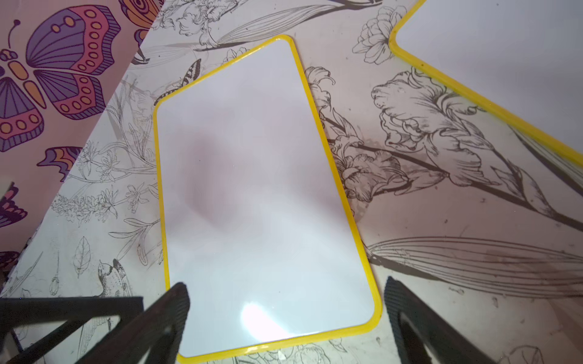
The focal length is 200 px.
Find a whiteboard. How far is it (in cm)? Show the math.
Pixel: (264, 251)
Edge pixels: (230, 63), (282, 346)
Size in pixels = √((282 - 230)² + (346 - 63)²) = 288 px
Real size ≈ 30.2 cm
Distance from the camera = focal length · real size / size in pixels = 200 · 30.2 / 288 = 21.0 cm
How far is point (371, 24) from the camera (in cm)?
22.1
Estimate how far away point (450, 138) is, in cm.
17.8
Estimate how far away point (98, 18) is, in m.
0.338
